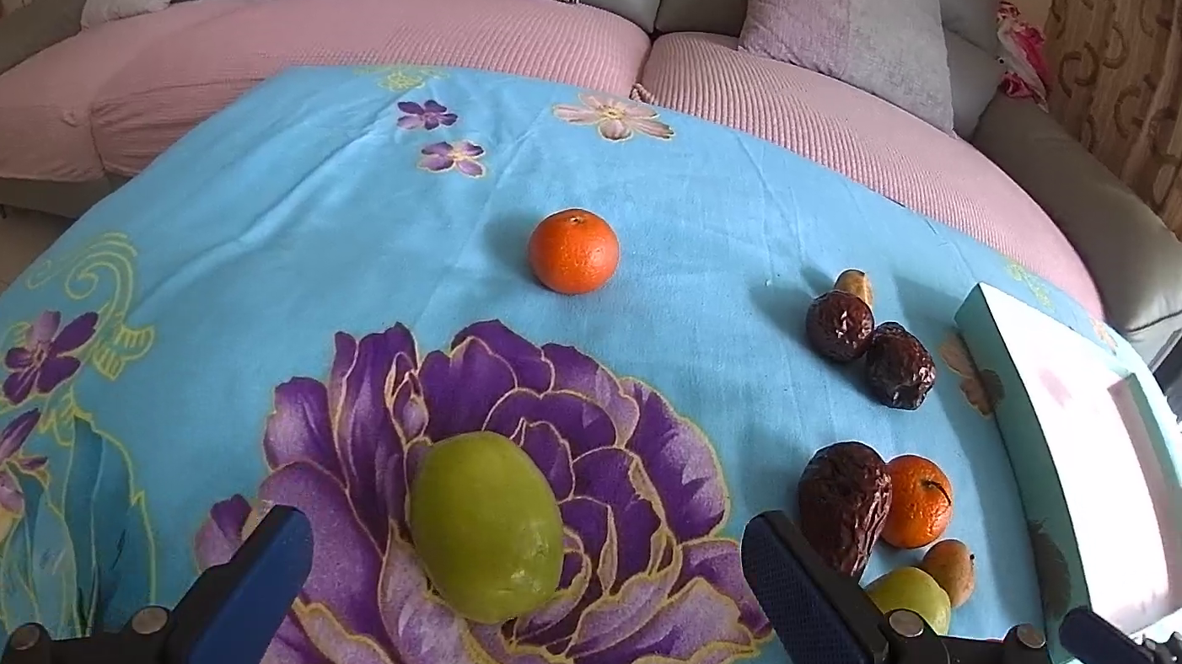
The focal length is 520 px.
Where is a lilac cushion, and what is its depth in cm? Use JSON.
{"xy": [835, 6], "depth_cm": 54.9}
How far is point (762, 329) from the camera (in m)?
0.219
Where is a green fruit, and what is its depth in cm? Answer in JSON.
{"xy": [483, 516], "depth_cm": 11.8}
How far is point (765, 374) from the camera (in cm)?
19.9
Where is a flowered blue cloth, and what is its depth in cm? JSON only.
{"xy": [310, 299], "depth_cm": 19.3}
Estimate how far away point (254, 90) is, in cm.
33.6
